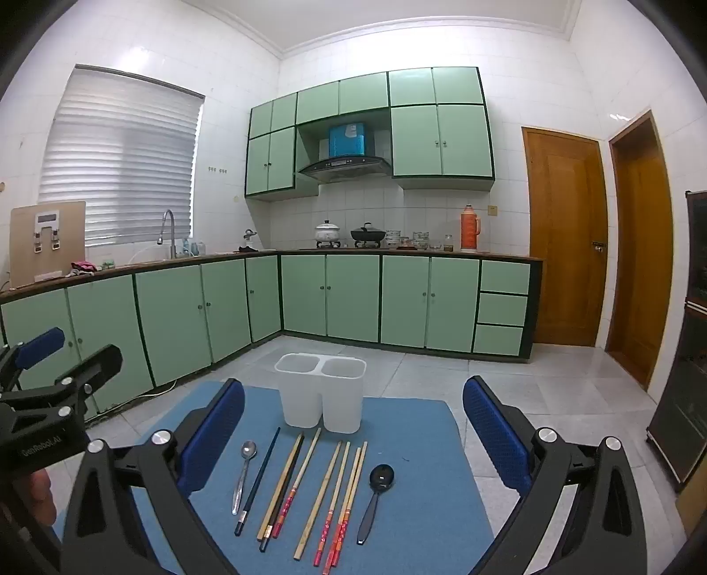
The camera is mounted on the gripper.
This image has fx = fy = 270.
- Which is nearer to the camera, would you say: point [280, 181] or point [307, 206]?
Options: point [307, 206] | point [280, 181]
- point [280, 181]
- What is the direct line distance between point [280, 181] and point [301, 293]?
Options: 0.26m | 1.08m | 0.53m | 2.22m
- 1.08m
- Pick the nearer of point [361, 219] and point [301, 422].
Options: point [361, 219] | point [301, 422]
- point [301, 422]
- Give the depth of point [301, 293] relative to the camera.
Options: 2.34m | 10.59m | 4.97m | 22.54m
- 2.34m
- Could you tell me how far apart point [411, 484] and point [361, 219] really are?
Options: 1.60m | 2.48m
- 2.48m
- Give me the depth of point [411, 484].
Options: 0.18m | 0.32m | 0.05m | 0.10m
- 0.32m
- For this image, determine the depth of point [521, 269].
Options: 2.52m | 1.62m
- 1.62m
